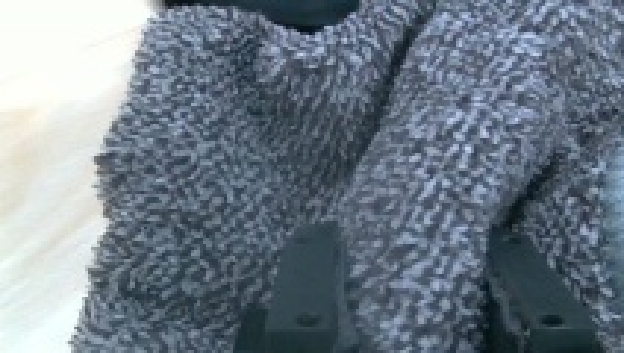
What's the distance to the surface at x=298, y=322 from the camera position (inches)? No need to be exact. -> approximately 3 in
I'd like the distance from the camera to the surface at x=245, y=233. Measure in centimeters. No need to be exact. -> approximately 10 cm
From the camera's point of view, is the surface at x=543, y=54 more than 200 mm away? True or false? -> false
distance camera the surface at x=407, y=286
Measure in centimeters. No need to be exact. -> approximately 8 cm
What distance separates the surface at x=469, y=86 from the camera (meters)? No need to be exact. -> approximately 0.09 m
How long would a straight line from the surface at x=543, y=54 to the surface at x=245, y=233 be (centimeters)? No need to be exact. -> approximately 5 cm
